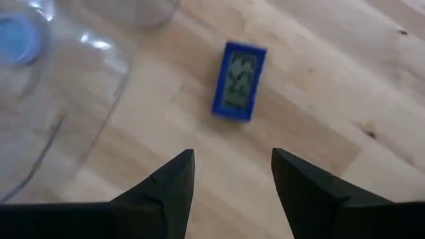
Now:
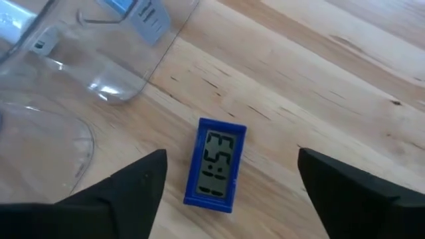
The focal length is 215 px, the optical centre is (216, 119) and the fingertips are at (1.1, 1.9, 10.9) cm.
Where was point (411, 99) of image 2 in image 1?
[416, 29]
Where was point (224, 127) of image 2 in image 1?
[246, 50]
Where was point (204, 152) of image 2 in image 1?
[229, 72]
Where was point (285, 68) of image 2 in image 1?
out of view
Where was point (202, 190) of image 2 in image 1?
[227, 103]
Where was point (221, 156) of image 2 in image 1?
[243, 75]
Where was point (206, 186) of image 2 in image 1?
[230, 101]
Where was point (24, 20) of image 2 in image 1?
out of view
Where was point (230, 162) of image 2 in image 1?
[251, 80]
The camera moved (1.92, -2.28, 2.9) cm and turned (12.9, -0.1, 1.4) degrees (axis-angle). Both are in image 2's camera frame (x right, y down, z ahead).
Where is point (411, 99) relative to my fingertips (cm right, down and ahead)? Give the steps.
Match in image 1: (416, 29)
Lens distortion: small
Without the rotation = (416, 29) rotated by (-12.9, 0.1, -1.4) degrees = (402, 77)
Shift in y = 77 − 99 = -22 px
Pixels from centre = 77 − 119 = -42 px
Depth = (focal length × move down − pixels from centre × move ahead) ÷ shift = (215 × (-2.28) − (-42) × 2.9) ÷ (-22) = (-490.2 − (-121.8)) ÷ (-22) = -368.4 ÷ (-22) = 16.7 cm
Right of the camera ≈ 15.3 cm
Down from the camera ≈ -1.6 cm
From the fingertips = (right, down, depth) − fingertips = (15.3, -1.6, 16.7) − (1.1, 1.9, 10.9) = (14.2, -3.5, 5.8) cm
If I closed now, would that point be between the fingertips? no
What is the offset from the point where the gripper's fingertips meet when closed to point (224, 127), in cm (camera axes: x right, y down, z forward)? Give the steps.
Match in image 1: (246, 50)
Lens distortion: small
Without the rotation = (246, 50) rotated by (-12.9, 0.1, -1.4) degrees = (244, 100)
Shift in y = 100 − 127 = -27 px
Pixels from centre = 100 − 119 = -19 px
Depth = (focal length × move down − pixels from centre × move ahead) ÷ shift = (215 × (-2.28) − (-19) × 2.9) ÷ (-27) = (-490.2 − (-55.1)) ÷ (-27) = -435.1 ÷ (-27) = 16.1 cm
Right of the camera = (x − centre x) × depth ÷ focal length = (224 − 216) × 16.1 ÷ 215 = 0.6 cm
Down from the camera = (y − centre y) × depth ÷ focal length = (127 − 119) × 16.1 ÷ 215 = 0.6 cm
From the fingertips = (right, down, depth) − fingertips = (0.6, 0.6, 16.1) − (1.1, 1.9, 10.9) = (-0.5, -1.3, 5.2) cm
If I closed now, would that point be between the fingertips? no
